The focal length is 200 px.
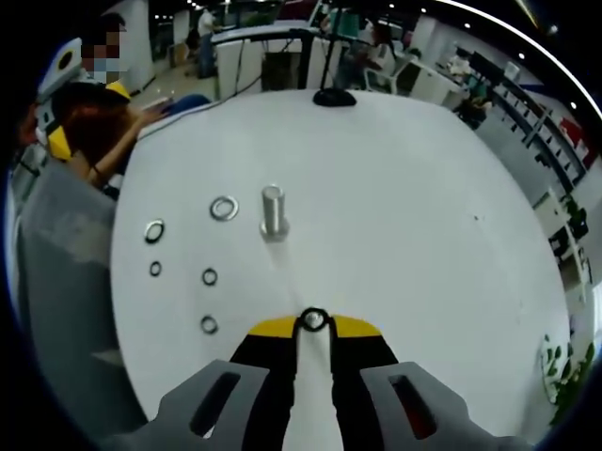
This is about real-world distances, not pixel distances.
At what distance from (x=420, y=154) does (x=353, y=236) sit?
0.280 metres

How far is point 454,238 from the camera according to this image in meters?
0.254

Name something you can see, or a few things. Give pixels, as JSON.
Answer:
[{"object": "small steel ring", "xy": [313, 321]}]

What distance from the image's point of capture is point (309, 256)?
213mm

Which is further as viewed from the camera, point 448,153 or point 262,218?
point 448,153

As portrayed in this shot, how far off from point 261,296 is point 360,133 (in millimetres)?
339

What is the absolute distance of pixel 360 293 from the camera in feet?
0.651

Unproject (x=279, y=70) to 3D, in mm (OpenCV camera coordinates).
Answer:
(-311, -1764, 1685)

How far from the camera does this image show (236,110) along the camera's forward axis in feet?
1.166

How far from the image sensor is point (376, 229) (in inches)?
9.51

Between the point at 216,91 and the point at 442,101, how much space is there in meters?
3.498

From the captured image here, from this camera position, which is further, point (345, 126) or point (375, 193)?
point (345, 126)

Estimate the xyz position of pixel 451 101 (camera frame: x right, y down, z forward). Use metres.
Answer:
(2.576, -2.284, 2.299)

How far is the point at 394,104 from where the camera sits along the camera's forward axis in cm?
49.1

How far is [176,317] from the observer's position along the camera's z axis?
15.9cm

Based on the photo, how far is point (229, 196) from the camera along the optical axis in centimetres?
24.0

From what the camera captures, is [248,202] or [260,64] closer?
[248,202]

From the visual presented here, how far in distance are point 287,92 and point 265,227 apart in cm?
41.0
